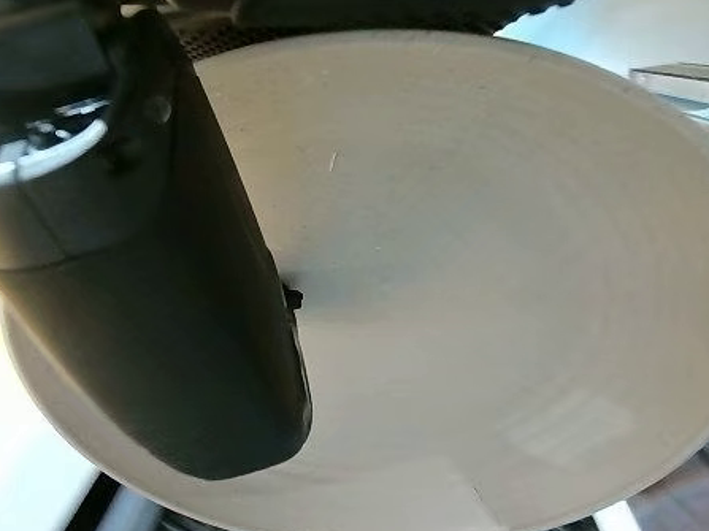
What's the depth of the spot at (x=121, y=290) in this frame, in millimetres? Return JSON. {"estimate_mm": 57}
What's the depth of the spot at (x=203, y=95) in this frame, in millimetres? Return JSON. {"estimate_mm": 59}
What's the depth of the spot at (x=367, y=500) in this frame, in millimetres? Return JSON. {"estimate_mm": 206}
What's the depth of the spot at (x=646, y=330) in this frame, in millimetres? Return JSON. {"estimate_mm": 157}
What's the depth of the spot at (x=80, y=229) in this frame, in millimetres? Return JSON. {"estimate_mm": 51}
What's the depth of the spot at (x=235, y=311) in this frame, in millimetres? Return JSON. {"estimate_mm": 69}
